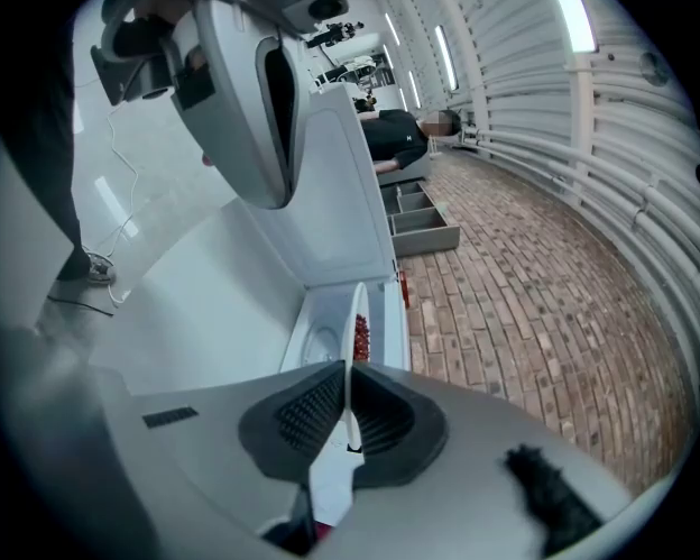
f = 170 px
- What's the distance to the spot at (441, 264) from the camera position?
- Approximately 30.3 in.
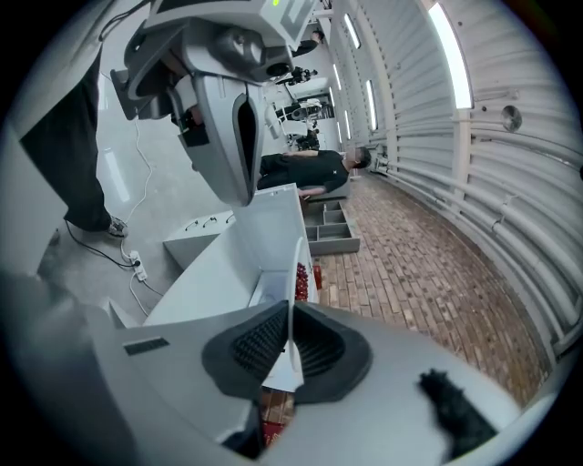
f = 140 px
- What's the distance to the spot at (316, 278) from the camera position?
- Approximately 31.2 in.
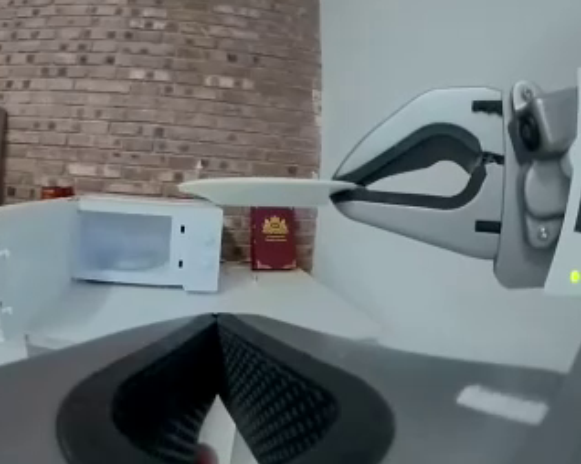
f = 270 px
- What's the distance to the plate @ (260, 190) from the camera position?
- Approximately 6.4 in.
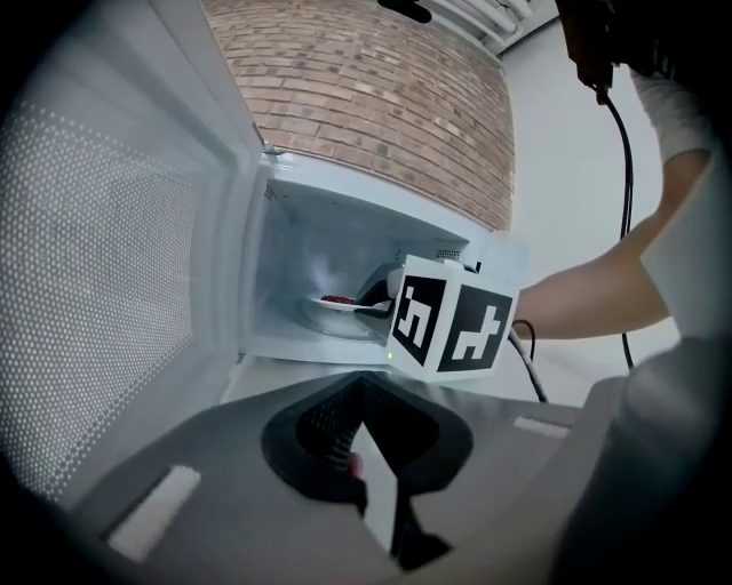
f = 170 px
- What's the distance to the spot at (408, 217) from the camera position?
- Approximately 7.8 in.
